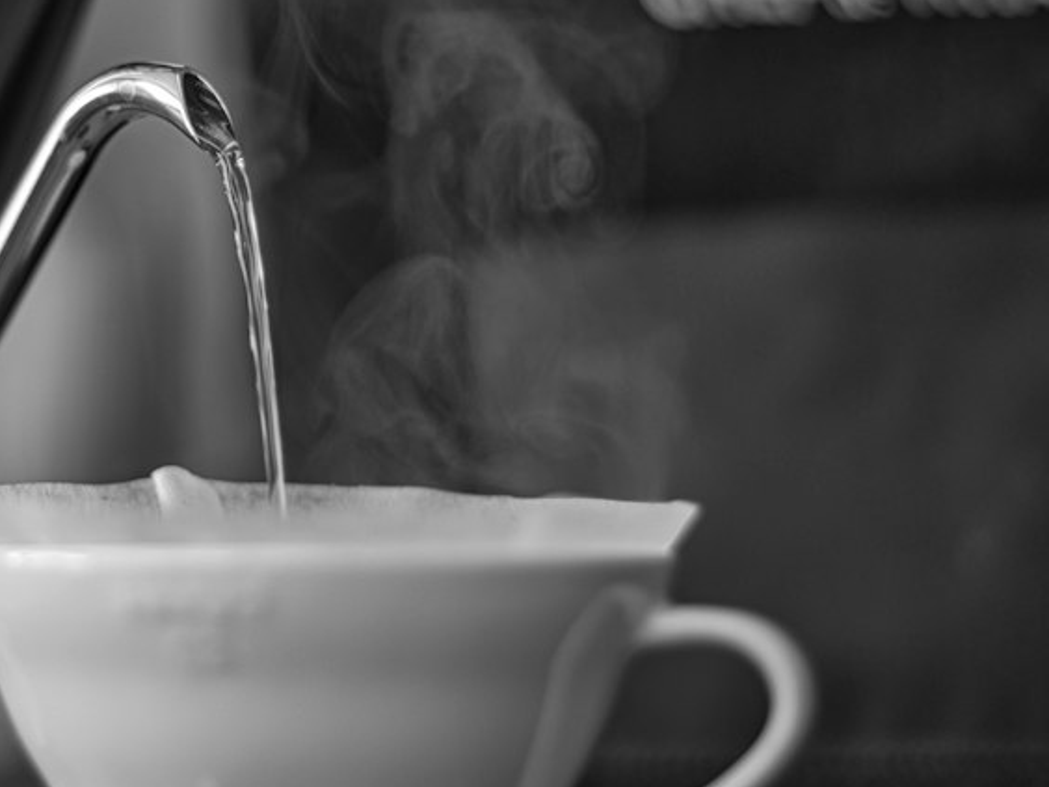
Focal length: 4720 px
> Estimate the camera's range to the paper coffee filter. Reply in plain English.
The paper coffee filter sits 27.0 inches from the camera.
